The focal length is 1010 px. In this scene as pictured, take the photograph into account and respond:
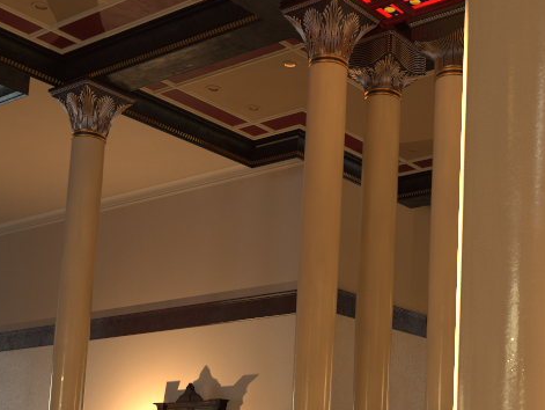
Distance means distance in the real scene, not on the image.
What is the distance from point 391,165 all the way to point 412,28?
4.13 feet

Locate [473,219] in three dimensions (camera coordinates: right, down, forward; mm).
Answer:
(397, 25, 1981)

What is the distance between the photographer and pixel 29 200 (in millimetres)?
17598

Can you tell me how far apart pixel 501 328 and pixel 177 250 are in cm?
1398

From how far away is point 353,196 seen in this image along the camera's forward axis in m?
14.2

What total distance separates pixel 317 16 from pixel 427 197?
18.9 ft

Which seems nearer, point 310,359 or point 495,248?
point 495,248

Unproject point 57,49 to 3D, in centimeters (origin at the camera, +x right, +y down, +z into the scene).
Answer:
(-226, -160, 1167)

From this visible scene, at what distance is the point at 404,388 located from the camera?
14.4 m

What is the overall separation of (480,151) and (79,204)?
9.70 metres

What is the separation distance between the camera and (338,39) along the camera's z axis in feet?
30.8

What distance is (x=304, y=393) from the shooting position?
27.8 feet

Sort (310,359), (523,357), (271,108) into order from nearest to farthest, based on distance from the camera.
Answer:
(523,357) < (310,359) < (271,108)

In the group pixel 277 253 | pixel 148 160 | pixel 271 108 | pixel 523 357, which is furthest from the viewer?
pixel 148 160

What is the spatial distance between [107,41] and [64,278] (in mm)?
2514

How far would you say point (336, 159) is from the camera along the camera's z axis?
911 cm

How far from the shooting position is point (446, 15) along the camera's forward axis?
30.9ft

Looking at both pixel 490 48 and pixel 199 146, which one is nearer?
pixel 490 48

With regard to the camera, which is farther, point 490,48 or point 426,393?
point 426,393

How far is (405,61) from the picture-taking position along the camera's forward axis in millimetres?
9929

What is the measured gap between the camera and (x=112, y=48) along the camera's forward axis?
1137cm

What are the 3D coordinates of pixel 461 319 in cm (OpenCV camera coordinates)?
(37, 22, 196)

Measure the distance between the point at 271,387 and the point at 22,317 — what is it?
606 cm
